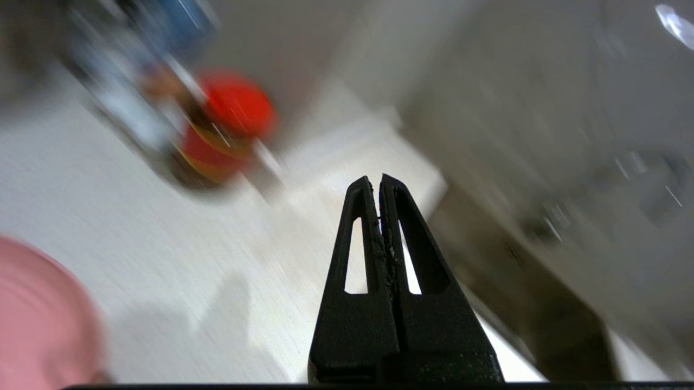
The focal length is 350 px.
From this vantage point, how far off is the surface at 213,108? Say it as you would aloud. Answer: thirty-three centimetres
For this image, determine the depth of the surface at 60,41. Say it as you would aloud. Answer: thirty-six centimetres
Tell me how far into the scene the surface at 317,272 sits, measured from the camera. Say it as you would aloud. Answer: thirty-seven centimetres
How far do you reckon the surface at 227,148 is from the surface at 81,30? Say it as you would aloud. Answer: twenty centimetres
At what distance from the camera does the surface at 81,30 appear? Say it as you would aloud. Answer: thirty-six centimetres
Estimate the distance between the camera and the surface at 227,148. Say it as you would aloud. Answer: thirty-four centimetres
